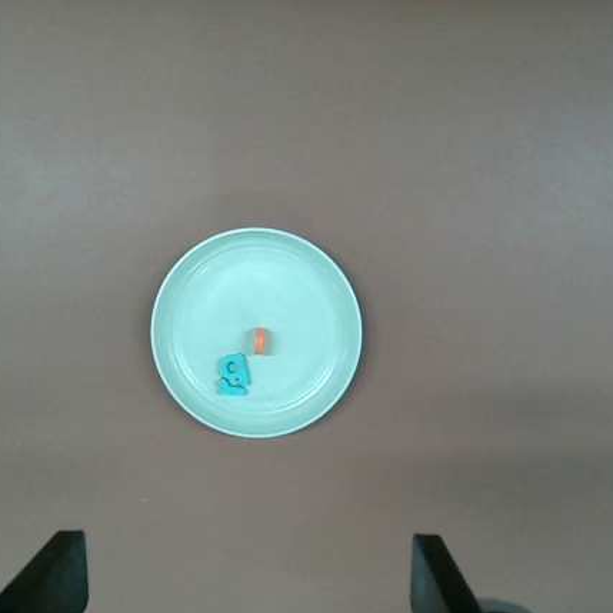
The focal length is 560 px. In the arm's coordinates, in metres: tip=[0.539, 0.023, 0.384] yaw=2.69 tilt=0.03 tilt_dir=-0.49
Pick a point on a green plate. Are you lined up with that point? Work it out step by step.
Green plate: at (245, 279)
Spot straight below the gripper: (287, 361)
Error right in the image ≈ -0.040 m
Error up in the image ≈ 0.080 m
Image right, in the arm's axes = (cos(yaw), sin(yaw)) = (cos(2.69), sin(2.69)) = (-0.900, 0.436)
Image up, in the arm's axes = (-sin(yaw), cos(yaw)) = (-0.436, -0.900)
Move = error right * image right + error up * image up = -0.040 * (-0.900, 0.436) + 0.080 * (-0.436, -0.900) = (0.001, -0.089) m
Goal = tip + move = (0.539, 0.023) + (0.001, -0.089) = (0.540, -0.066) m
Distance to move = sqrt(0.001^2 + (-0.089)^2) = 0.089 m
Lined up (within 0.02 m)? 0.089 >= 0.02, so no
